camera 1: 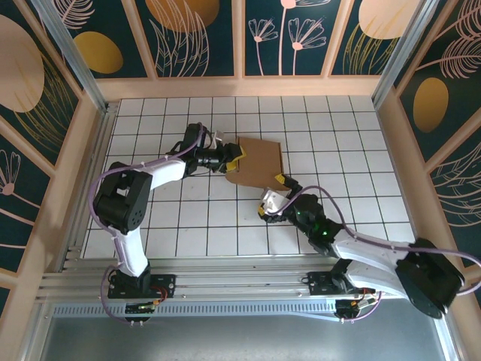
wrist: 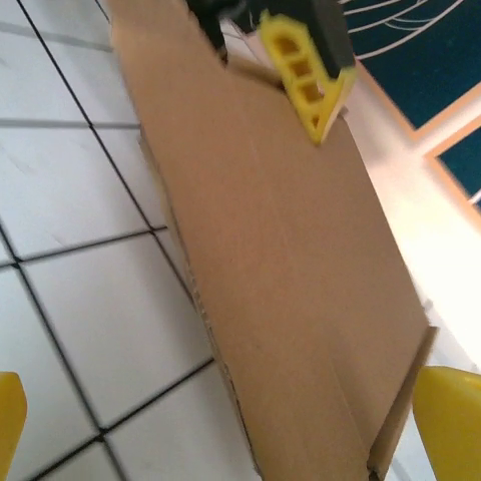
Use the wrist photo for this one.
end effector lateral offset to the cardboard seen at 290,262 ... 1 in to the right.
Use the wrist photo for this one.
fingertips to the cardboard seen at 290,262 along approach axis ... 2 in.
